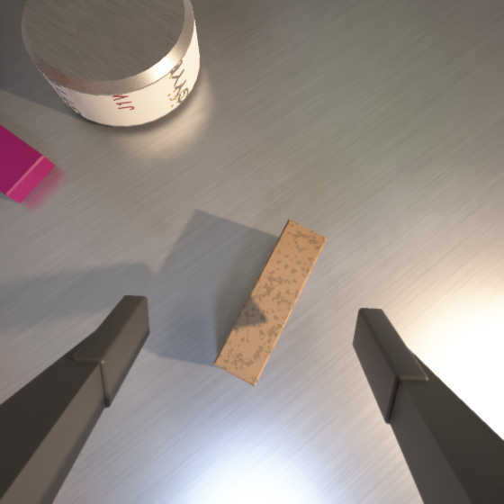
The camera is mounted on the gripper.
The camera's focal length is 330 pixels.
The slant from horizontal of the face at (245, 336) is 0 degrees.
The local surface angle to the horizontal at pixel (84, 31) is 0 degrees.
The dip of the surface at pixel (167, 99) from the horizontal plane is 90 degrees.
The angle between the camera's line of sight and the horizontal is 78 degrees.
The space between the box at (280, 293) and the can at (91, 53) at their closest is 0.094 meters.
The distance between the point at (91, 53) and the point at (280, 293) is 0.144 meters.
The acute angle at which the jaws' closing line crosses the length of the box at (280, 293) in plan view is 65 degrees.
